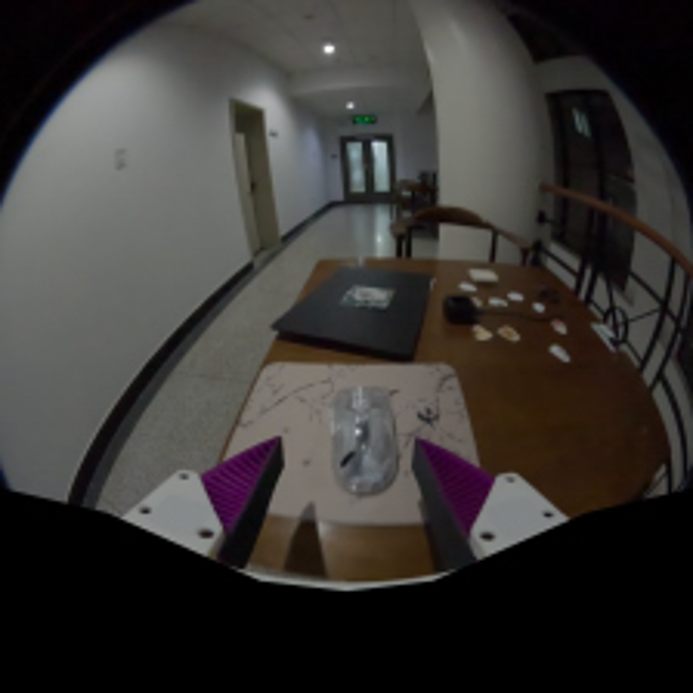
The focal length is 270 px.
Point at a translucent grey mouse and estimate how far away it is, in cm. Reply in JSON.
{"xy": [366, 440], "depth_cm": 23.8}
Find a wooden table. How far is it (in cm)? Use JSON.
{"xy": [542, 419], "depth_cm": 25.7}
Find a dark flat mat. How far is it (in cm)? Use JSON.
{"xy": [363, 304], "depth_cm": 48.1}
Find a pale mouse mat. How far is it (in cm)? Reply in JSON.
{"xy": [295, 403], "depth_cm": 31.7}
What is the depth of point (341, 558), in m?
0.171
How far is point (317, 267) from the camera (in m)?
0.689
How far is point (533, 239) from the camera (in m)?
1.263
